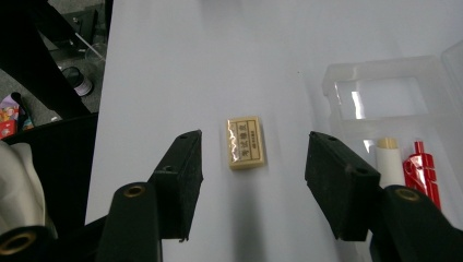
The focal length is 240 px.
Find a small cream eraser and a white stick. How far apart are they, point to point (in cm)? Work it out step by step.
Small cream eraser: at (247, 142), depth: about 15.4 cm
White stick: at (389, 161), depth: about 14.1 cm
Difference in the image plane: about 8.5 cm
Depth difference = 15.4 - 14.1 = 1.3 cm
Total distance = sqrt(difference in the image plane^2 + depth difference^2) = sqrt(8.5^2 + 1.3^2) = 8.6 cm
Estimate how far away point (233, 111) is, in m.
0.177
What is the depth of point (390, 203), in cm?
6.2
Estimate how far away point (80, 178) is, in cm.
28.6
